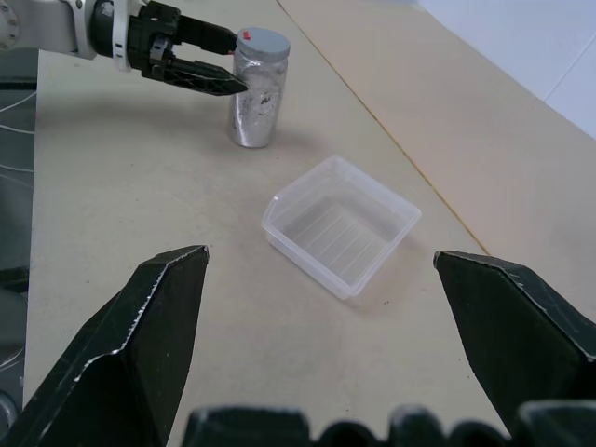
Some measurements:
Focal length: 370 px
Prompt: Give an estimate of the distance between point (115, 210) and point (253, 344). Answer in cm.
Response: ~16.4cm

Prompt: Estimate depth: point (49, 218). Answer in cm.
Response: About 29.1cm from the camera.

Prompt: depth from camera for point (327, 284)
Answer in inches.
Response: Looks like 11.9in.

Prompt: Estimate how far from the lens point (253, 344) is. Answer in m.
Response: Roughly 0.258m from the viewpoint.

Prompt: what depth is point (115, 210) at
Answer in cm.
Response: Maybe 31.1cm.

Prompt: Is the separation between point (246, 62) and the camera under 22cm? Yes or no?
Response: no

